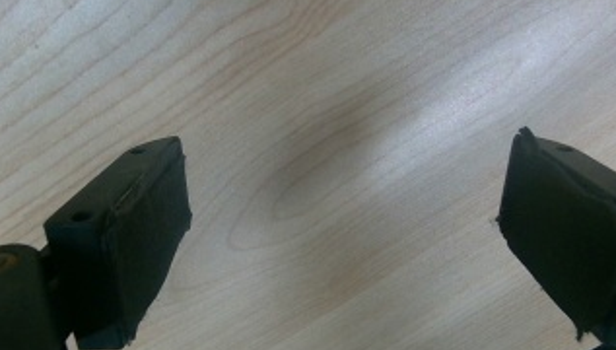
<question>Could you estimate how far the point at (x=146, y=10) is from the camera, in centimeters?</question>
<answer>~13.9 cm</answer>
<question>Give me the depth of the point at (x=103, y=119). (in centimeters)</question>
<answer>~14.9 cm</answer>
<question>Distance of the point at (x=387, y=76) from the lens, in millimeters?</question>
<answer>~145 mm</answer>
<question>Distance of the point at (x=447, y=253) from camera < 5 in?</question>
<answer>no</answer>
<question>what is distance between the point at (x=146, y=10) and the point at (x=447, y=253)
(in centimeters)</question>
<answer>~14.0 cm</answer>
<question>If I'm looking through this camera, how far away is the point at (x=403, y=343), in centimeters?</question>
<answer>~17.6 cm</answer>
